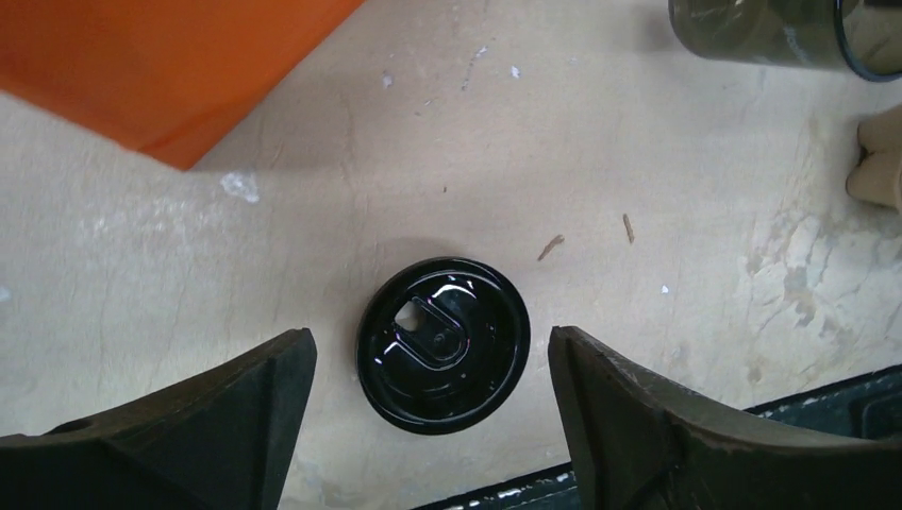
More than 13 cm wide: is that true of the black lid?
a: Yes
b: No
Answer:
b: No
